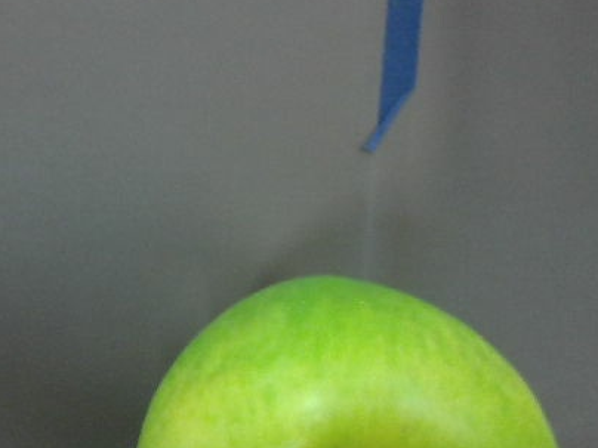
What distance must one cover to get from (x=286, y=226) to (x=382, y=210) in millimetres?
27

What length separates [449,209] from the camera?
189 mm

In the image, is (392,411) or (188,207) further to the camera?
(188,207)

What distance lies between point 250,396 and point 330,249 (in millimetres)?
67

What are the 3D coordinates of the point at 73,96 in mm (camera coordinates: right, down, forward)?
(-57, -32, 173)

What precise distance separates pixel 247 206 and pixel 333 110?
1.35 inches

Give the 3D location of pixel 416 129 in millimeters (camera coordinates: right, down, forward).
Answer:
(32, -26, 185)

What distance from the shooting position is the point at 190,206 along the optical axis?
180 mm

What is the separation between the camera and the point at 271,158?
0.181 meters

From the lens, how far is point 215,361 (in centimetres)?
13.6

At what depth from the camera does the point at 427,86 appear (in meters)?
0.184

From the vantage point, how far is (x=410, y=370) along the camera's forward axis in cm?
13.0

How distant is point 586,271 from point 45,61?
0.517 ft

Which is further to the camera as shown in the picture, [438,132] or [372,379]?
[438,132]

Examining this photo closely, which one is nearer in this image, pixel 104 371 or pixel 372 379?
pixel 372 379

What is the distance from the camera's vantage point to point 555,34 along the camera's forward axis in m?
0.187

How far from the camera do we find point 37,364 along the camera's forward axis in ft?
0.588

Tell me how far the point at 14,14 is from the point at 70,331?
0.082m

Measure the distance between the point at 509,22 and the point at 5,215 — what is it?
0.142 metres

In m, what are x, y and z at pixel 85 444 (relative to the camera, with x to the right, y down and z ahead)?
(-0.058, 0.059, 0.183)

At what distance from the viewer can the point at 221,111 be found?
0.178m
